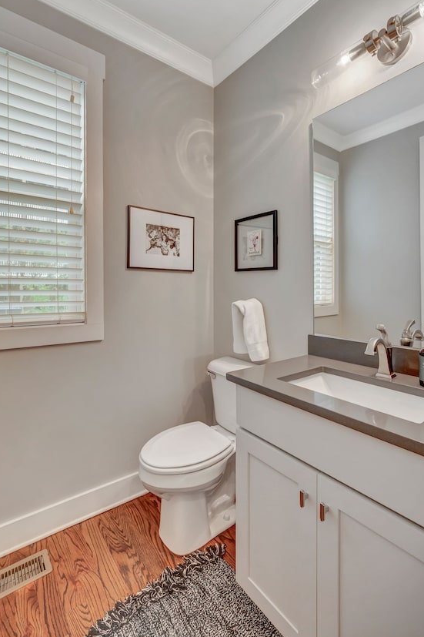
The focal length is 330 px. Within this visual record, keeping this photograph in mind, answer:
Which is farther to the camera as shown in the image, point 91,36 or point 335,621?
point 91,36

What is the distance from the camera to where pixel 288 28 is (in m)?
1.62

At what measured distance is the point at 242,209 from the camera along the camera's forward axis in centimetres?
197

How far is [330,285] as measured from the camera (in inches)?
60.9

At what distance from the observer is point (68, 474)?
172cm

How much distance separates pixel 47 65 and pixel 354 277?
5.68ft

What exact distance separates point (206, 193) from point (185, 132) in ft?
1.27

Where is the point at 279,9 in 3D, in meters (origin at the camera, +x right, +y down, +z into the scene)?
(0.34, -1.58, 1.62)

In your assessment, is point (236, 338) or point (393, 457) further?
point (236, 338)

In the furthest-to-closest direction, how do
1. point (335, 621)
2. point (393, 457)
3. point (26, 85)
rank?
point (26, 85) → point (335, 621) → point (393, 457)

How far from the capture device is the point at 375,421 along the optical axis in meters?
0.86

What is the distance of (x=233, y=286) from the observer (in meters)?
2.08

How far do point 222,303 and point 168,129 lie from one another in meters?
1.12

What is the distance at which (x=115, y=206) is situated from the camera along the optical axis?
5.77 feet

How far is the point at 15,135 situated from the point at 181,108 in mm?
1013

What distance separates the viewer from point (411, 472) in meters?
0.80

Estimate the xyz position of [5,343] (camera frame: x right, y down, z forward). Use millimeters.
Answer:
(-942, 108, 1464)

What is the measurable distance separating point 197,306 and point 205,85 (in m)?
1.44

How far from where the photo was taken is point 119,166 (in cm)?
175

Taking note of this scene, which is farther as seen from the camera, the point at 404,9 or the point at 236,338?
the point at 236,338

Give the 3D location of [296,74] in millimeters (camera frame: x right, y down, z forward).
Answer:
(420, -1221, 1601)

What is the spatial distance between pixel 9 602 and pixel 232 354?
151 centimetres

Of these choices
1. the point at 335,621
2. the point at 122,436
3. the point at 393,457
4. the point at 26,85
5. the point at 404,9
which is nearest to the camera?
the point at 393,457
